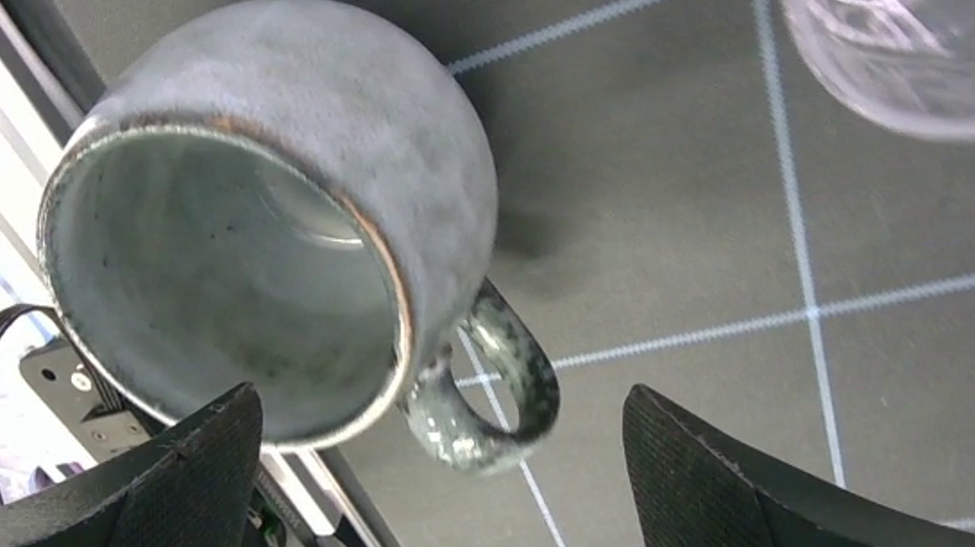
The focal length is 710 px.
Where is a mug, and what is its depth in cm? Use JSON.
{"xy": [269, 210], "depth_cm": 22.4}
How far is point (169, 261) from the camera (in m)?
0.188
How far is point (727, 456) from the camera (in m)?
0.106
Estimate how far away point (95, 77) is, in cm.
21.7
